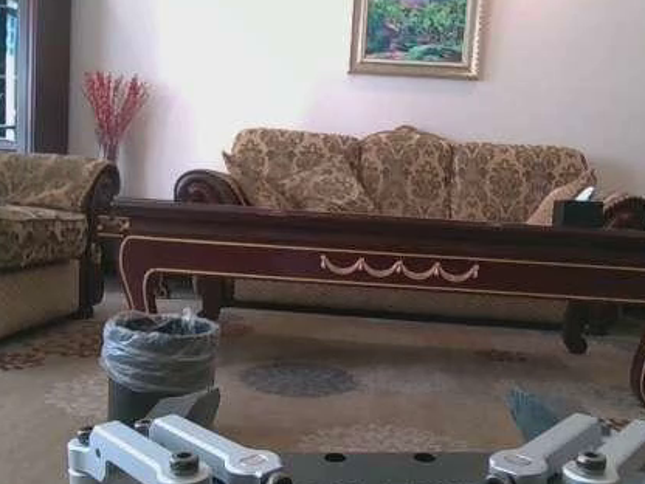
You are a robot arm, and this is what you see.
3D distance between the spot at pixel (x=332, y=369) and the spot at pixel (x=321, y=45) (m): 2.46
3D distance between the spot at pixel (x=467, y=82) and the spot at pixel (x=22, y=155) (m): 2.54
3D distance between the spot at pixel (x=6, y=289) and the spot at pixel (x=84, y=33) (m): 2.53
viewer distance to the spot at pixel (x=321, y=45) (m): 3.81
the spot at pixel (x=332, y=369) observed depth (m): 1.97
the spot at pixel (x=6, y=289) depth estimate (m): 1.97
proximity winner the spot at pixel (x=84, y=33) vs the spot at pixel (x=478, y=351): spot at pixel (x=478, y=351)
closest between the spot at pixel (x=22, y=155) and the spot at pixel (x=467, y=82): spot at pixel (x=22, y=155)
